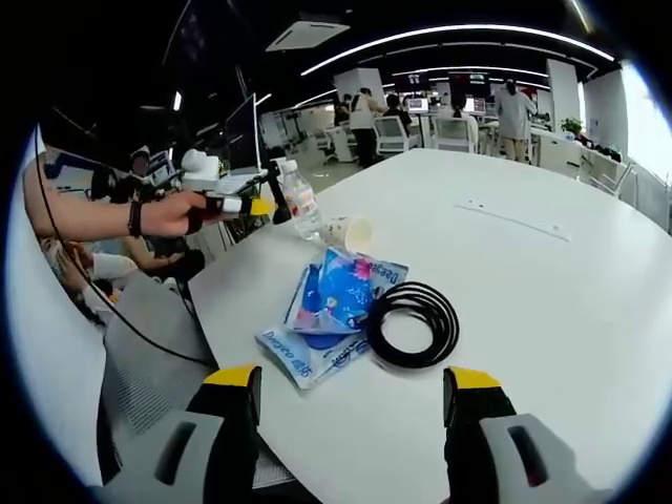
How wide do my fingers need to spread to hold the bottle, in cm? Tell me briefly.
Best guess: 5 cm.
